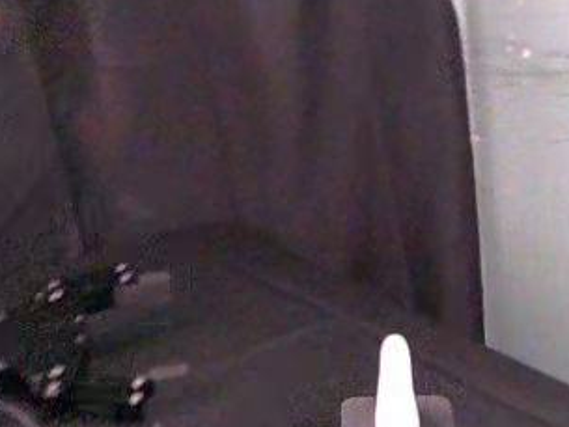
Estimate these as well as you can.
- sensor-to-spot at pixel 21,373 distance: 407 mm.
- the spot at pixel 454,69 depth from viewpoint: 886 mm.
- Distance (the spot at pixel 265,362, the spot at pixel 116,297): 174 mm.
- sensor-to-spot at pixel 172,247 distance: 895 mm.
